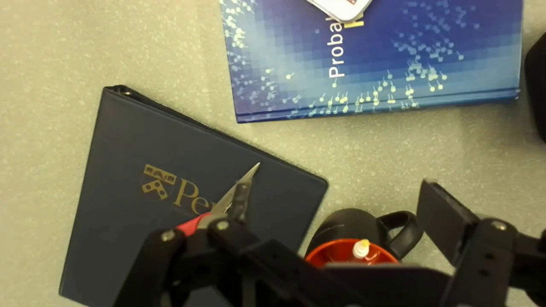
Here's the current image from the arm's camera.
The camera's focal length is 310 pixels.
How far off is the point at (314,20) from whoever took this picture? Answer in centimetres. Format: JSON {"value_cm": 26.3}
Report the depth value at the folder at pixel (128,213). Answer in centimetres. Format: JSON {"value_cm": 36.3}
What's the depth of the shield at pixel (157,183) in this frame? Answer in centimetres. Format: JSON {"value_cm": 34.8}
The point at (170,186) and the point at (58,155): which of them is farther from the lens? Format: JSON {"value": "point at (58,155)"}
Estimate how far from the lens the point at (66,224) is. Answer in centimetres. Format: JSON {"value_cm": 42.9}
What's the range from the camera to the point at (161,93)? Answer in centimetres. Format: JSON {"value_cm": 35.0}
Is the point at (28,93) or is the point at (298,84) the farther one from the camera? Format: JSON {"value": "point at (28,93)"}
